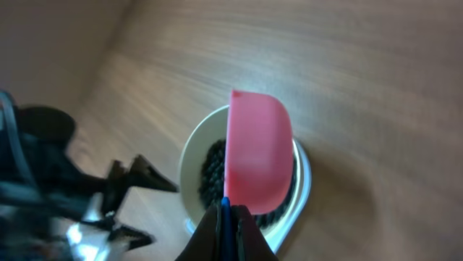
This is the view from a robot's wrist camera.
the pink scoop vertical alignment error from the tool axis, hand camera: 0.017 metres up
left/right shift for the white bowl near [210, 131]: 0.029 metres left
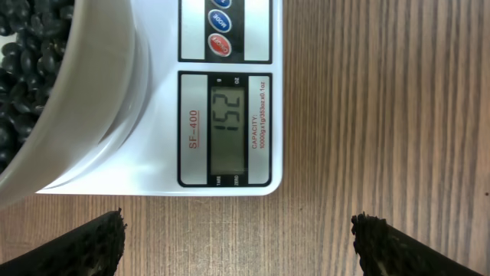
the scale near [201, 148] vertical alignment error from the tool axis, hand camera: 0.003 metres up
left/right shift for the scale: 0.025 metres left
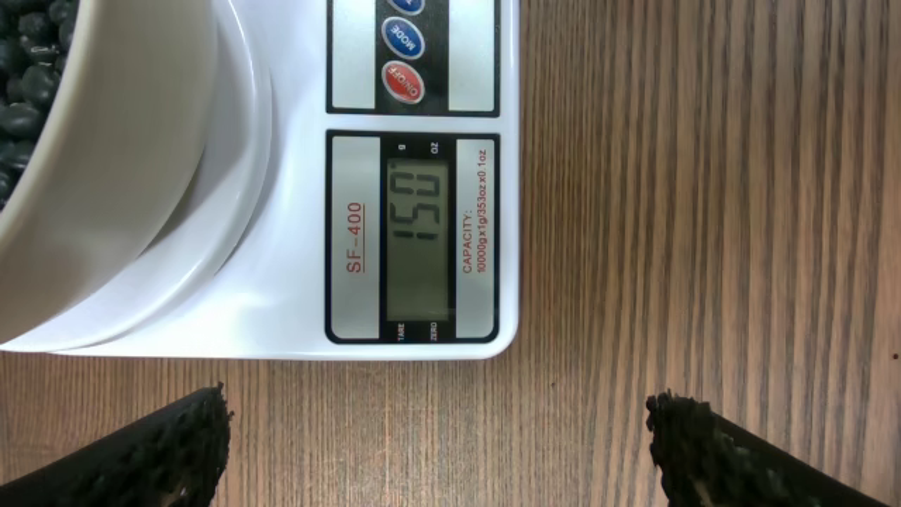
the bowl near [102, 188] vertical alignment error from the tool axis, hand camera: 0.048 metres up
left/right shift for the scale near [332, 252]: 0.037 metres left
